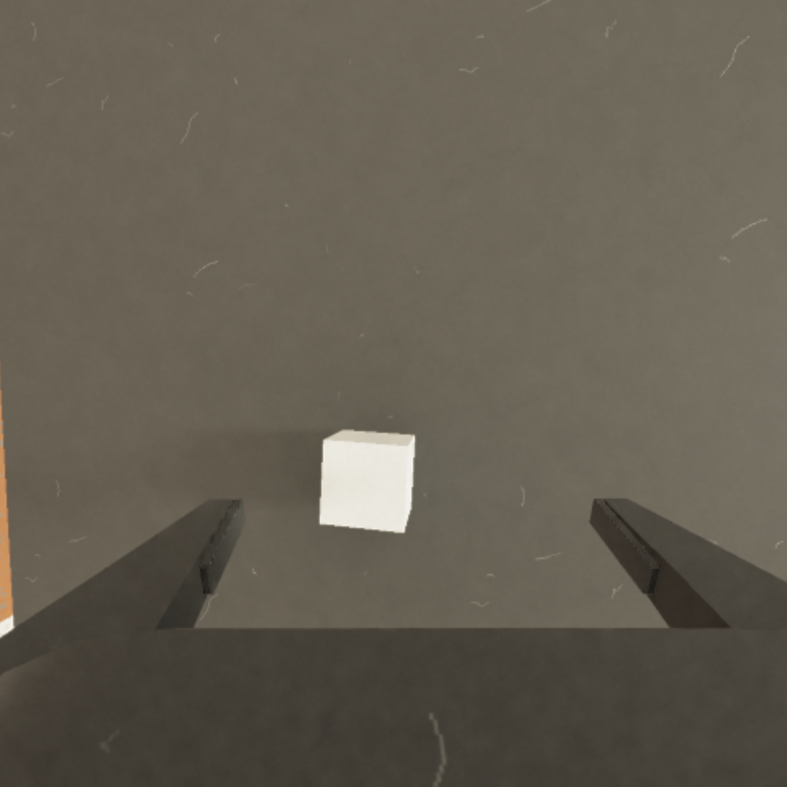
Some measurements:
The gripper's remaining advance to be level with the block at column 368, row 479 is 0.04 m.
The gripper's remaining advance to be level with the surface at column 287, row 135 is 0.10 m.
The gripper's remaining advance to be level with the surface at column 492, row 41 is 0.10 m.
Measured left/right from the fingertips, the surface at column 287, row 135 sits 0.04 m left.
